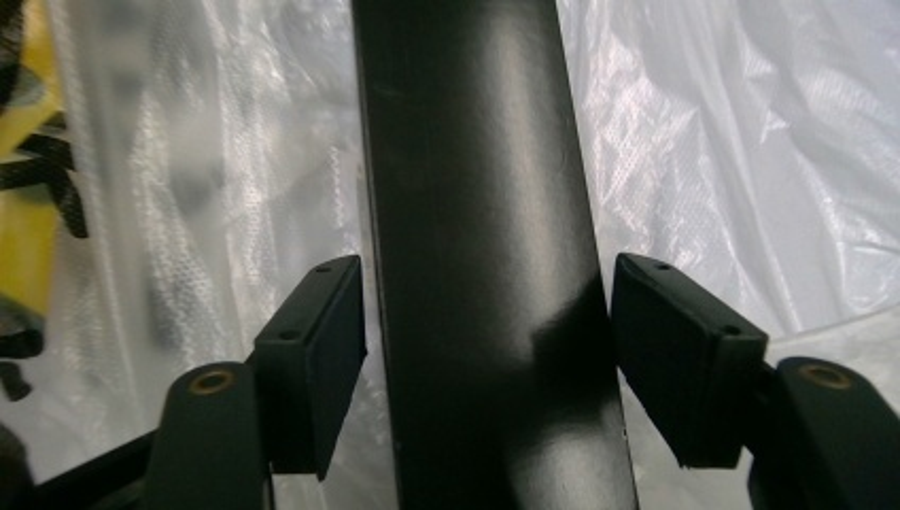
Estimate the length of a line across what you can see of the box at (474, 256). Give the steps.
Real span ~ 4.0 cm
Edges: (377, 266), (595, 245)
Span in the image = sqrt((595 - 377)**2 + (266 - 245)**2) = 219 px
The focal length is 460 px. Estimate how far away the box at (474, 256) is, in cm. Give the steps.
Depth = focal length * real span / span in the image = 460 * 4.0 / 219 = 8.4 cm
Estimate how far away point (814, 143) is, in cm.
13.5
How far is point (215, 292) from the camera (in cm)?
12.7
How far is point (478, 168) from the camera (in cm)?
8.6
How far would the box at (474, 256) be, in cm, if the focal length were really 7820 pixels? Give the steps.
Depth = focal length * real span / span in the image = 7820 * 4.0 / 219 = 142.8 cm
